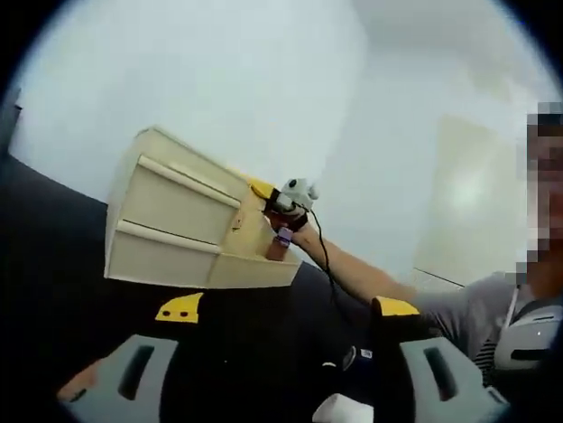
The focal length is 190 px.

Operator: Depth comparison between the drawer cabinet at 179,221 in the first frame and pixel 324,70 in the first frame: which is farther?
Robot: pixel 324,70 in the first frame
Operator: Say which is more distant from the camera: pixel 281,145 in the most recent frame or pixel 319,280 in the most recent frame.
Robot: pixel 281,145 in the most recent frame
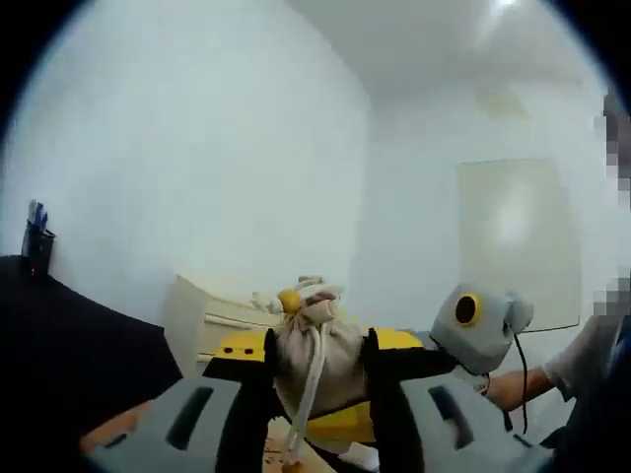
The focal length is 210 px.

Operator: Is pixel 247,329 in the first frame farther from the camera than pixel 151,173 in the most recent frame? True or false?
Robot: false
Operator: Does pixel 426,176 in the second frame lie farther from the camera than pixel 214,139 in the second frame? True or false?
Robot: true
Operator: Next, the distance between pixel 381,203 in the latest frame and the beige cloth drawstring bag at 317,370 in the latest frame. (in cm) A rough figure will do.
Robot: 103 cm
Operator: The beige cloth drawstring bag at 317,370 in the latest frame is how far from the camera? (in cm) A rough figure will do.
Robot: 8 cm
